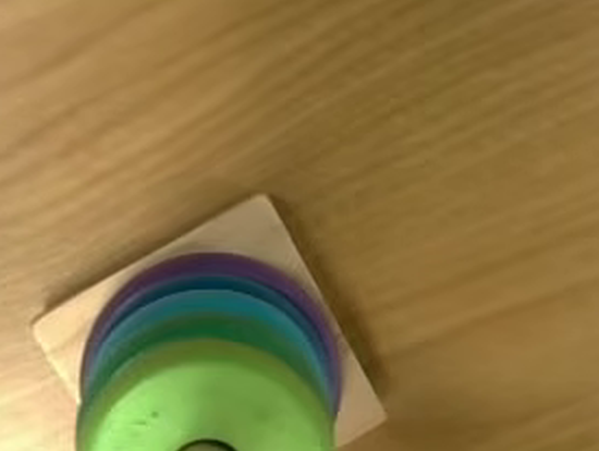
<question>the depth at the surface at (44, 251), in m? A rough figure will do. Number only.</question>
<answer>0.28</answer>
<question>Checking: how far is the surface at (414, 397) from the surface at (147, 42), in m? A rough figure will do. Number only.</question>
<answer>0.15</answer>
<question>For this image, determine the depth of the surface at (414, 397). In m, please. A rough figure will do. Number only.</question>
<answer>0.29</answer>
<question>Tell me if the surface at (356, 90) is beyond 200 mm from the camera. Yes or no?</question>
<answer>yes</answer>
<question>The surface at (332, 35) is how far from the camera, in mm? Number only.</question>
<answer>284</answer>
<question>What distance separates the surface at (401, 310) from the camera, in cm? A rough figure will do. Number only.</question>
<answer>29</answer>
